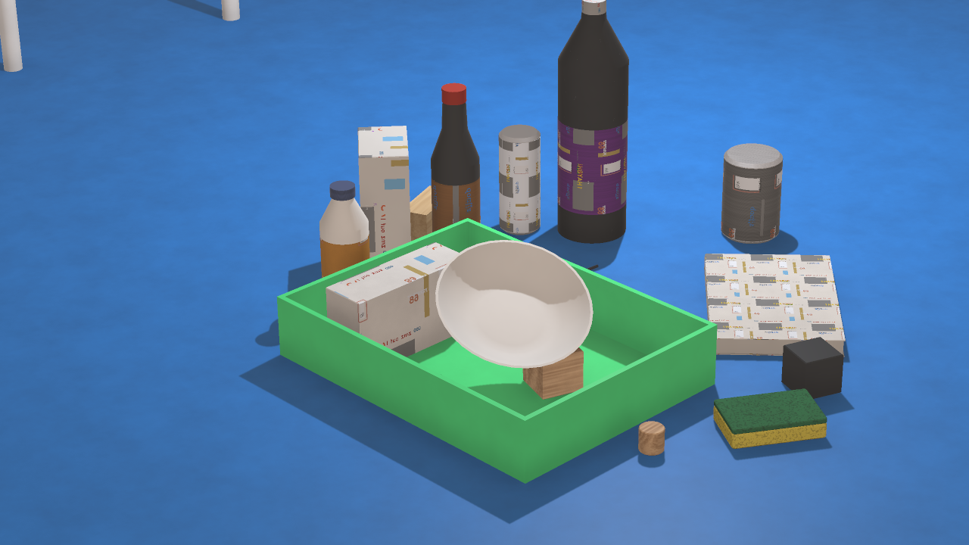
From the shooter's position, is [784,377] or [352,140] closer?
[784,377]

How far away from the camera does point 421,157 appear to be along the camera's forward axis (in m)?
3.09

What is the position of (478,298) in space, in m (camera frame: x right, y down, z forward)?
(-0.006, 0.029, 2.498)

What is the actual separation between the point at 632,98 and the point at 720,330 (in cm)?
77.8

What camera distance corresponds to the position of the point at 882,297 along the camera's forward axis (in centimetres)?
269.2

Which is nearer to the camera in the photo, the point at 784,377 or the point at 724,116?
the point at 784,377

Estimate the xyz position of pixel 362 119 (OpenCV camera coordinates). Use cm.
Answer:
(-17.6, -22.1, 321.9)

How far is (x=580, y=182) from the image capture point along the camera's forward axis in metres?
2.80

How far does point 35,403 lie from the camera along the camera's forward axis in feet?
8.15

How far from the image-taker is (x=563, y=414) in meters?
2.33

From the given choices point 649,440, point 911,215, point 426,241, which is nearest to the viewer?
point 649,440

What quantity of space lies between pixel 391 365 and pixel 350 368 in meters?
0.08

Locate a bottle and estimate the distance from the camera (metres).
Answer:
(454, 164), 2.711 metres

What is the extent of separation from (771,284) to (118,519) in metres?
0.86

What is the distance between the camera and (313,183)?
118.74 inches

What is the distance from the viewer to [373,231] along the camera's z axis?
8.904ft

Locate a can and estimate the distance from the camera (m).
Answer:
(752,193), 2.796 m

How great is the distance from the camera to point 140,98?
3.30 meters

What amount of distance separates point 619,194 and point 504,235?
0.21m
